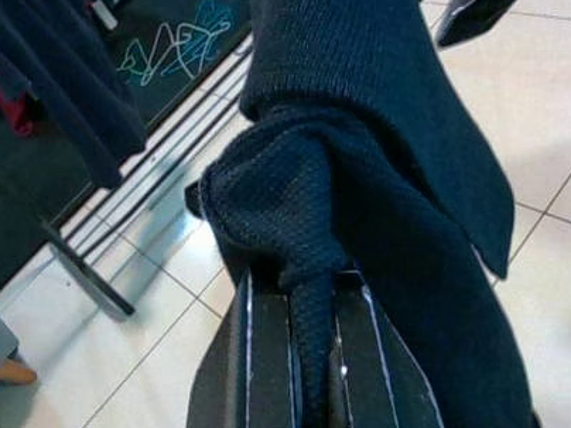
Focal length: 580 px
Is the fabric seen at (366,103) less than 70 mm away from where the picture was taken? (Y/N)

N

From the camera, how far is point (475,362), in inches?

4.5 in

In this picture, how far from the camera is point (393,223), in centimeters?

10.4 cm

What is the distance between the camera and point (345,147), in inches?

3.7 in

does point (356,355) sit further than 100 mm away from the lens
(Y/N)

N

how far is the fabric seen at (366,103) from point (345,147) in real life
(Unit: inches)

0.4 in

